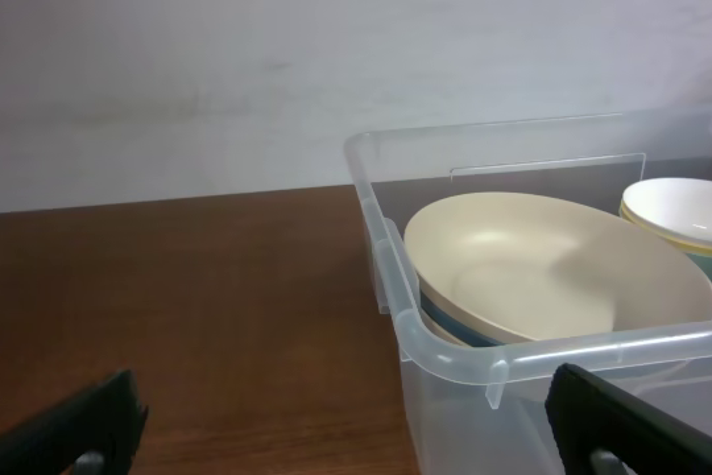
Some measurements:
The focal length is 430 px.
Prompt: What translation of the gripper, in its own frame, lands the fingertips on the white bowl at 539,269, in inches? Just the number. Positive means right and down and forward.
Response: 6.5, 4.5, 9.8

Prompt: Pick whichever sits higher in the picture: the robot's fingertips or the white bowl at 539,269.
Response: the white bowl at 539,269

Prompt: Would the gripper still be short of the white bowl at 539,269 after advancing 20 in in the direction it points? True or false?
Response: false

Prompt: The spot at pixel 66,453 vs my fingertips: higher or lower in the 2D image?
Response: lower

